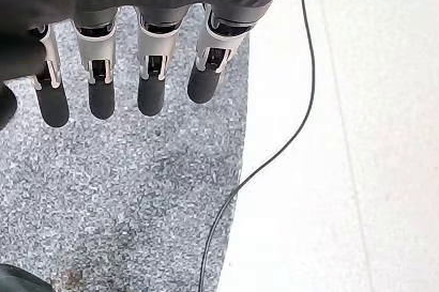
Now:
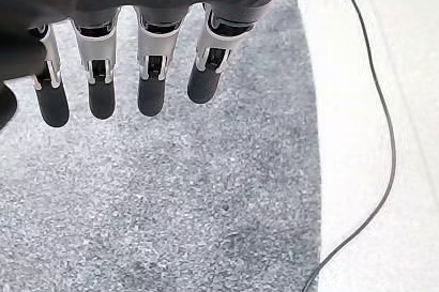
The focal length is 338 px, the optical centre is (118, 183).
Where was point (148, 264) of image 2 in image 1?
[79, 187]
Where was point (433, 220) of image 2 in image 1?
[339, 148]
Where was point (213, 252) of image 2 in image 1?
[143, 175]
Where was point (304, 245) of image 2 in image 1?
[227, 168]
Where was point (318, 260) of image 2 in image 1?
[238, 181]
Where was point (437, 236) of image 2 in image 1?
[341, 162]
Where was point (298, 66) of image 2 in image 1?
out of view
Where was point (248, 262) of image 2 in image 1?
[176, 184]
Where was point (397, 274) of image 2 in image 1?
[304, 194]
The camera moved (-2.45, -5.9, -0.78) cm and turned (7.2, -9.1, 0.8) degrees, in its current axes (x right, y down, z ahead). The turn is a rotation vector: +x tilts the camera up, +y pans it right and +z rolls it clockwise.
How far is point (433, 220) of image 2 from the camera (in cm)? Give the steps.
In image 1: (339, 148)
Lens distortion: small
With the camera's turn undone = (339, 148) rotated by (-7.2, 9.1, -0.8) degrees = (423, 185)
Disparity in y = 185 - 220 = -35 px
Pixels from centre = 185 - 183 = 2 px
Depth = (focal length · move down - pixels from centre · move ahead) / disparity = (338 · (-5.9) - 2 · (-0.78)) / (-35) = (-1994.2 - (-1.56)) / (-35) = -1992.64 / (-35) = 56.9 cm
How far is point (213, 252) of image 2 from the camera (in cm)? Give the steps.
In image 1: (143, 175)
Lens distortion: small
With the camera's turn undone = (143, 175) rotated by (-7.2, 9.1, -0.8) degrees = (199, 217)
Disparity in y = 217 - 252 = -35 px
Pixels from centre = 217 - 183 = 34 px
Depth = (focal length · move down - pixels from centre · move ahead) / disparity = (338 · (-5.9) - 34 · (-0.78)) / (-35) = (-1994.2 - (-26.52)) / (-35) = -1967.68 / (-35) = 56.2 cm
